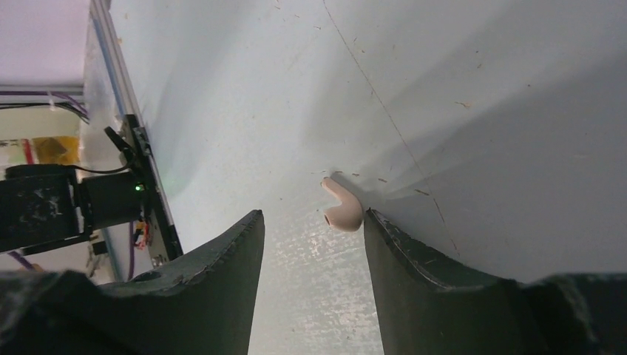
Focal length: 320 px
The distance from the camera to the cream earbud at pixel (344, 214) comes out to sixteen centimetres.
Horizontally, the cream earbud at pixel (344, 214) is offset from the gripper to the right.
